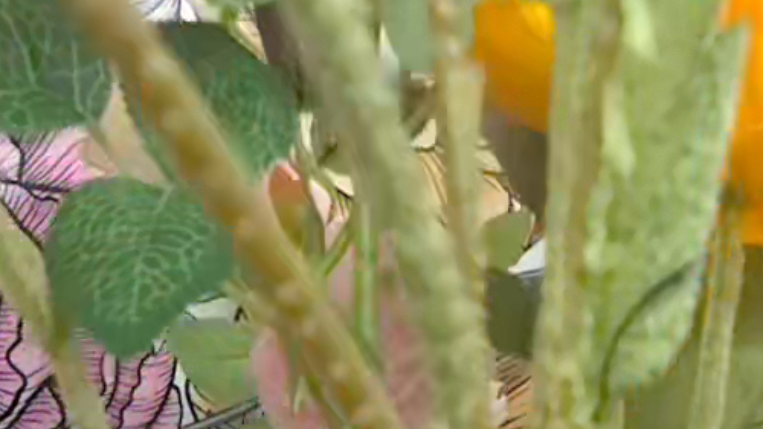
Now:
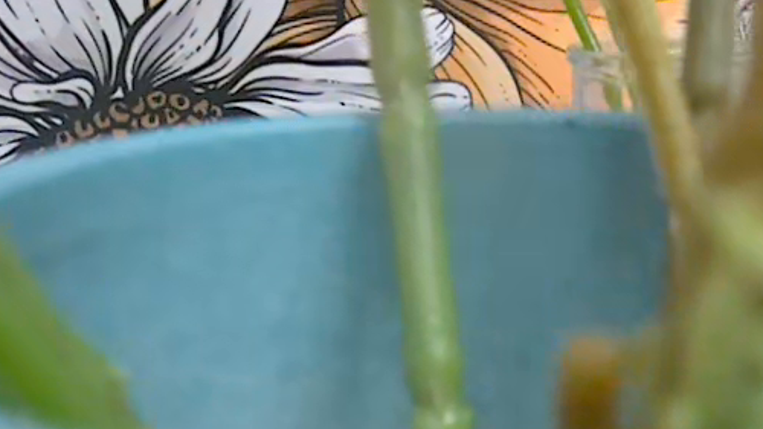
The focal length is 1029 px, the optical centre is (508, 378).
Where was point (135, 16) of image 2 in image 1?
out of view
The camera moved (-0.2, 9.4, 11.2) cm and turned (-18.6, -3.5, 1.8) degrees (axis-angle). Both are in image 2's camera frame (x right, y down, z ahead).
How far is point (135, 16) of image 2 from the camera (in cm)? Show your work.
Same point in image 1: out of view, so can't triangulate
Depth ≈ 43.4 cm
